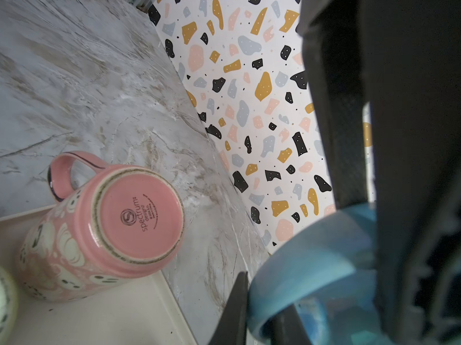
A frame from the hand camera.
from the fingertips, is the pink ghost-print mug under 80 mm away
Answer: no
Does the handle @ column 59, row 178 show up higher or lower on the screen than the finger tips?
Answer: In the photo, the handle @ column 59, row 178 appears higher than the finger tips.
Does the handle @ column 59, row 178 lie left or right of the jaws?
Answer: Left, no doubt.
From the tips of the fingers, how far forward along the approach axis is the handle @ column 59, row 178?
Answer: Around 116 mm forward.
